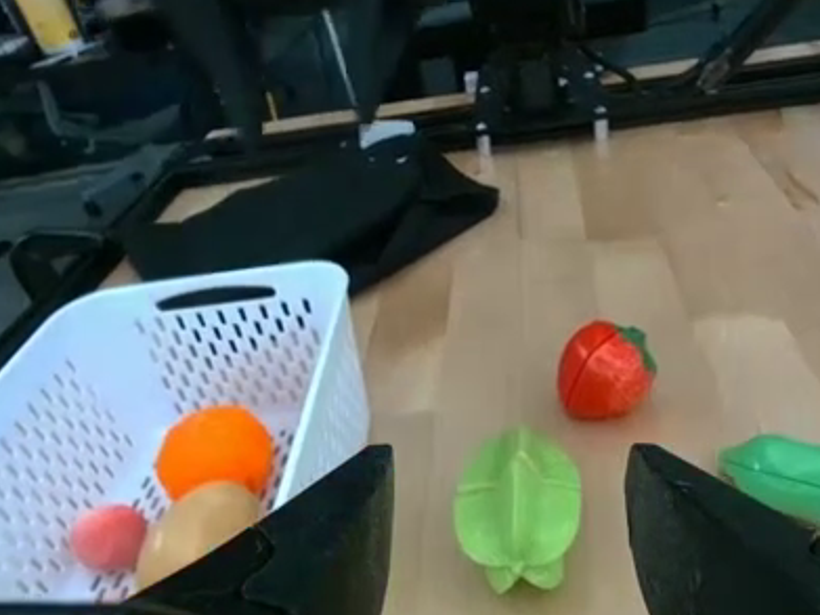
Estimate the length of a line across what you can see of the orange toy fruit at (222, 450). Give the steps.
Physical span ≈ 4.9 cm
Edges: (159, 454), (270, 448)
Apparent span = √((270 - 159)² + (454 - 448)²) = 111 px
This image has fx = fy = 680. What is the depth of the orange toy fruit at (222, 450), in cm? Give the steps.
Distance = focal length · physical span / apparent span = 680 · 4.9 / 111 = 30.0 cm
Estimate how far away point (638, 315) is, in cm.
39.3
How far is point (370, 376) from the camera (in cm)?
38.9
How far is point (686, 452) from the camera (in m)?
0.306
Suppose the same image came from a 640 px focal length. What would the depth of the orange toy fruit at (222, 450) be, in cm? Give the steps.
Distance = focal length · physical span / apparent span = 640 · 4.9 / 111 = 28.3 cm
